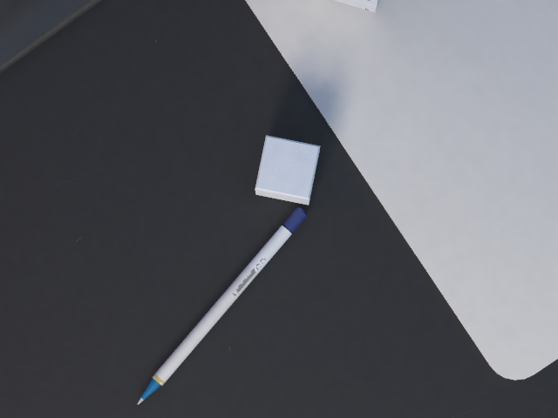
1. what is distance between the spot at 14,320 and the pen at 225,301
11.1 cm
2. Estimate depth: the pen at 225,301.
88.1 cm
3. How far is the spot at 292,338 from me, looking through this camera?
88.6 cm
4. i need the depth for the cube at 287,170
86.6 cm
